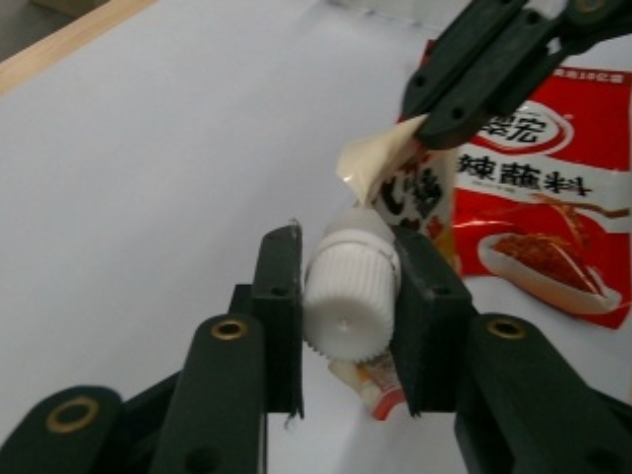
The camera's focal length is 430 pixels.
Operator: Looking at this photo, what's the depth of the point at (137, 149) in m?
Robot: 0.320
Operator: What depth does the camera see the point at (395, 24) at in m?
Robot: 0.425
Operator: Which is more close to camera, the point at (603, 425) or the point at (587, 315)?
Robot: point at (603, 425)
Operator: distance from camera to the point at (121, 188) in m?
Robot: 0.296
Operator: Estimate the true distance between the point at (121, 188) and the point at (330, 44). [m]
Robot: 0.236
